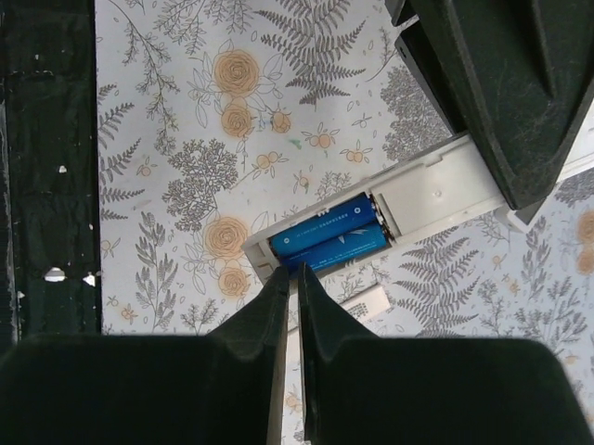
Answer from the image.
Estimate the depth separation of the surface at (x=535, y=229) relative to the surface at (x=187, y=252). Use a full sentence.
Answer: The surface at (x=535, y=229) sits deeper in the scene than the surface at (x=187, y=252), by 73 mm.
Estimate the depth separation of the surface at (x=550, y=328) relative to the surface at (x=153, y=221). Use a full sentence.
Answer: The surface at (x=550, y=328) sits deeper in the scene than the surface at (x=153, y=221), by 103 mm.
From where this photo was taken, how far away is the surface at (x=256, y=155)? Use a full sentence.
Answer: The surface at (x=256, y=155) sits 330 mm from the camera.
How far from the camera would you say the surface at (x=27, y=95) is? Use a full sentence.
Answer: Measured from the camera, the surface at (x=27, y=95) is 289 mm away.
If you measured straight from the surface at (x=27, y=95) to the surface at (x=45, y=185) with a ruler, what would you get? Use a full sentence.
Answer: In the real scene, the surface at (x=27, y=95) and the surface at (x=45, y=185) are separated by 73 mm, point to point.
Depth estimate for the surface at (x=45, y=185), please. Use a full sentence.
Answer: By my estimate, the surface at (x=45, y=185) is 300 mm from the camera.
Q: distance between the surface at (x=153, y=221) and the surface at (x=535, y=229)? Use a full sentence.
Answer: The surface at (x=153, y=221) and the surface at (x=535, y=229) are 398 mm apart.
